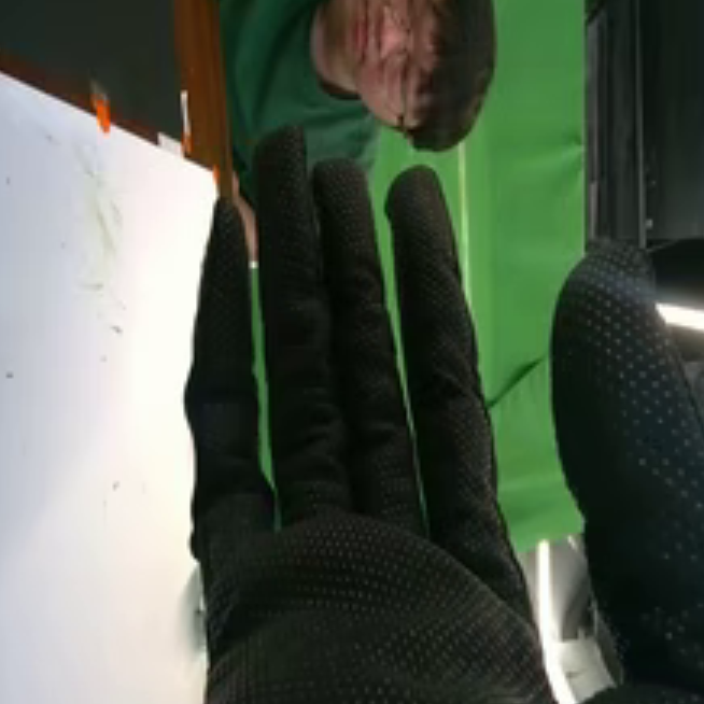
Compare the depth of point 30,134 and point 114,469. Which is farther?
point 114,469
distance from camera to point 560,92 (mm)? Just the number.
1323
Not the pixel distance, the real one: how far is point 163,531 from point 560,92 (mm)? Just the number.
1514
Is it point 98,124 or point 172,641 that's farther from the camera?
point 172,641
How far would I have to move to get from point 114,469 to point 98,124 in a straight line (mm)? Just the number.
135
Between point 163,531 and point 195,134, what's closest to the camera?
point 163,531
